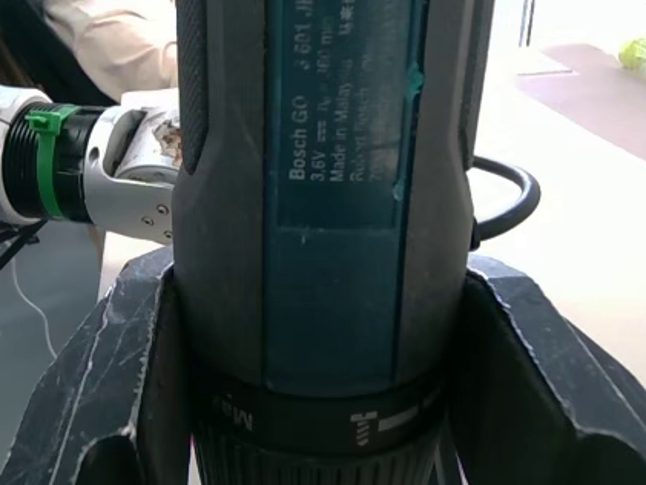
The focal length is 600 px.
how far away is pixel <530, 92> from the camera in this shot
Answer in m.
0.636 m
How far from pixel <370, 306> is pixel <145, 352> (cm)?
2.5 cm
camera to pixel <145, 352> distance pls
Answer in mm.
63 mm
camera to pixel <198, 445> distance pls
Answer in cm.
8.8 cm
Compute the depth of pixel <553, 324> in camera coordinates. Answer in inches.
2.7 in
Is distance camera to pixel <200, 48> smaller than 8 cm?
yes
